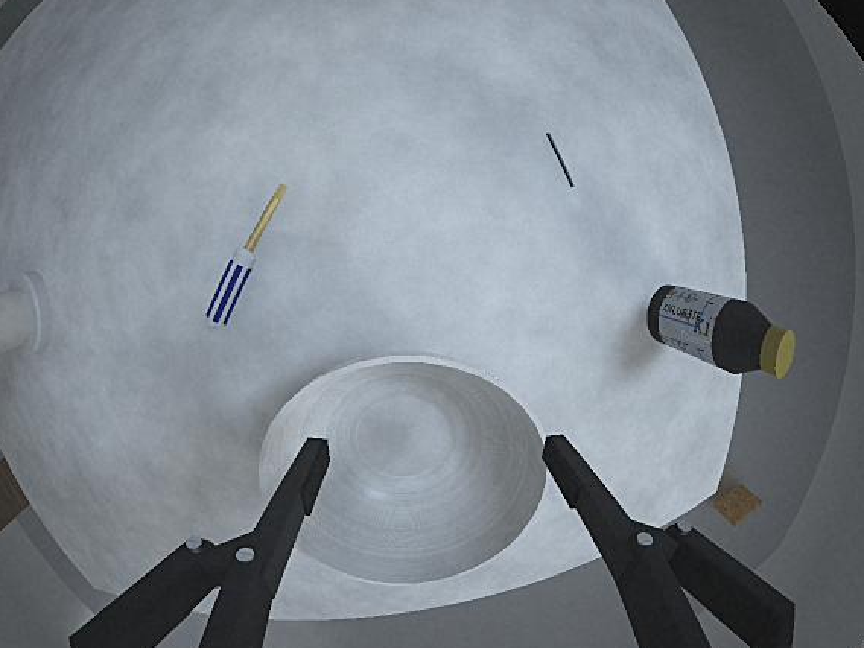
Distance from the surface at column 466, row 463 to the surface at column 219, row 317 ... 0.20 m
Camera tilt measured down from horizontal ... 77°
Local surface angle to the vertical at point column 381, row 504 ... 46°
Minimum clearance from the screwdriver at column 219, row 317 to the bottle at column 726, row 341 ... 0.28 m
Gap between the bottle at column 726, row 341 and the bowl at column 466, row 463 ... 0.13 m
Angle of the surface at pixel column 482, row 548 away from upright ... 9°
